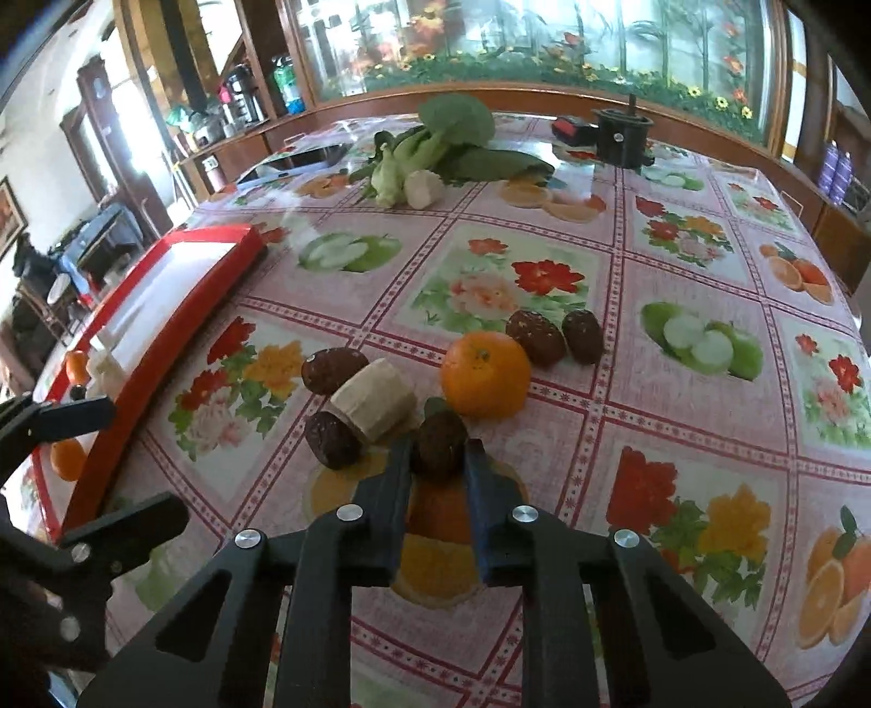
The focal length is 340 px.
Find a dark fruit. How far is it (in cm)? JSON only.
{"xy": [539, 337], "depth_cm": 13.8}
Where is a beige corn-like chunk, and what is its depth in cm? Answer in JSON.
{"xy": [373, 399], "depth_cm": 12.5}
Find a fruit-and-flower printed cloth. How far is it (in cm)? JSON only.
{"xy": [718, 428], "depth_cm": 11.1}
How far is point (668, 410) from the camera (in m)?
0.12
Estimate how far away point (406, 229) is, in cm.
23.0
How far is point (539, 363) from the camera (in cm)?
14.4
